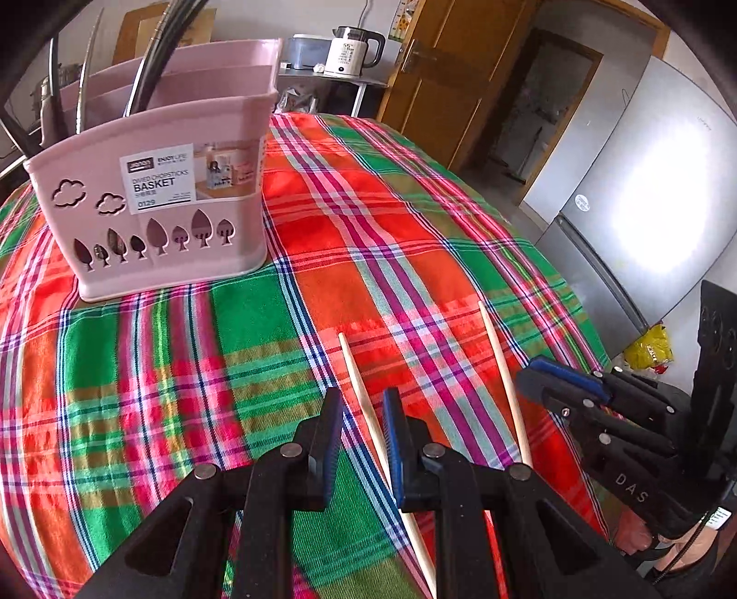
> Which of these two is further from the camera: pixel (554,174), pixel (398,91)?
pixel (554,174)
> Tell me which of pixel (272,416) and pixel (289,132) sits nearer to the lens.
pixel (272,416)
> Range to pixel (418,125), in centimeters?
roughly 115.4 cm
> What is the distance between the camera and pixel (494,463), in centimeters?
roughly 13.5 cm
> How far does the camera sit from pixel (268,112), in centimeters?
roughly 9.8 cm
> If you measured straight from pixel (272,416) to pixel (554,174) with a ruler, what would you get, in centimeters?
roughly 289.5 cm
